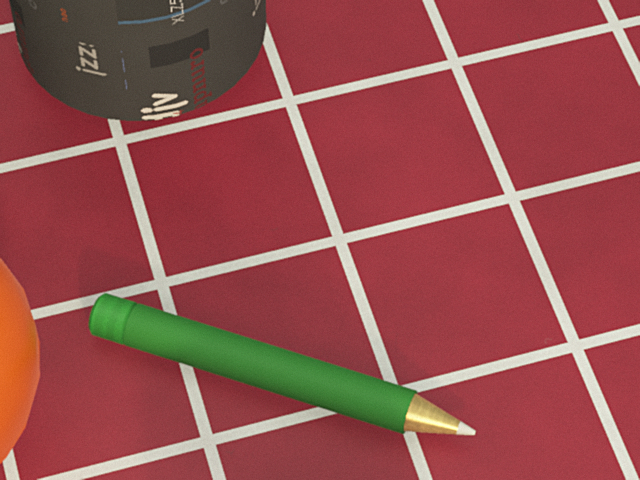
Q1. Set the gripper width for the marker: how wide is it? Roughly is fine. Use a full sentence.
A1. Side to side, the width of the marker is about 1 cm.

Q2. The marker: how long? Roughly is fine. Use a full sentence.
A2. Along its longest axis, the marker measures 11 cm.

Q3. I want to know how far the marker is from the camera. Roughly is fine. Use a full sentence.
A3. The marker lies at roughly 51 cm from the camera.

